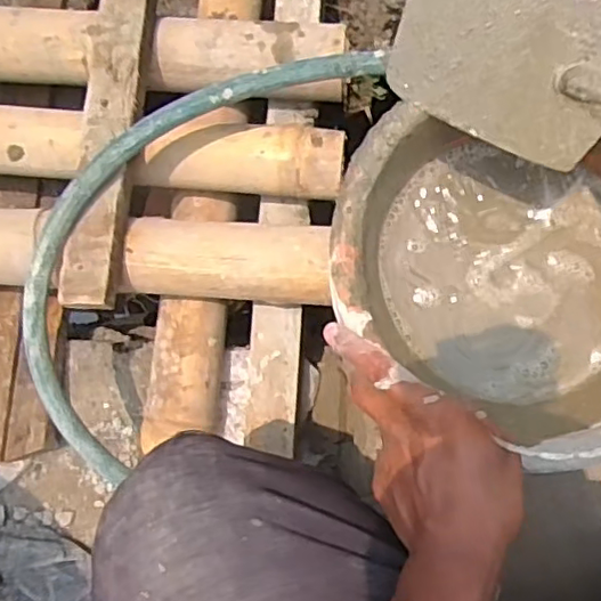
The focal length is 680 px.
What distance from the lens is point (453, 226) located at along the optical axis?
502mm

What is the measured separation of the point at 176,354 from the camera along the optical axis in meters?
0.646

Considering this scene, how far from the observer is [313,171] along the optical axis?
62.1 cm

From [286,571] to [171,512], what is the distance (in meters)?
0.071

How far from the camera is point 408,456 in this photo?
38.8cm

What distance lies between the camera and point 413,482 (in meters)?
0.381

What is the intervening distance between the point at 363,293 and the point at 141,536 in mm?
198

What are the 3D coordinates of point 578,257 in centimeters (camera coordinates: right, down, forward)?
(20.5, -3.2, 49.2)

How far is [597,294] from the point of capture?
0.489m

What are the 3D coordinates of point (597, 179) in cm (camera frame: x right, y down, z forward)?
(21.8, -8.9, 49.1)

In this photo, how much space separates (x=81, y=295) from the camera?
0.573 m

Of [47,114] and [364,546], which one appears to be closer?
[364,546]

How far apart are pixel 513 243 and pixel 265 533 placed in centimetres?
27.8

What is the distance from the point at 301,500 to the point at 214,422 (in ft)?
0.964

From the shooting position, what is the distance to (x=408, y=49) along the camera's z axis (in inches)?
16.37

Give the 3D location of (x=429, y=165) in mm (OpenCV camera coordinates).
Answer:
(96, -100, 501)

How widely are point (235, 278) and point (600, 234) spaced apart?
29.9cm

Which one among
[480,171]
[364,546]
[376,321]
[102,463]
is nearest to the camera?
[364,546]

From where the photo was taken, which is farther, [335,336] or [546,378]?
[546,378]

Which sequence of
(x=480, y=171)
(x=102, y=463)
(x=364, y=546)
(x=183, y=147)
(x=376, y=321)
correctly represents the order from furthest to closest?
(x=183, y=147) > (x=102, y=463) > (x=480, y=171) > (x=376, y=321) > (x=364, y=546)

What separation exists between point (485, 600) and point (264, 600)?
4.51 inches

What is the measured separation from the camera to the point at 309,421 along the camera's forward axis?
0.697m
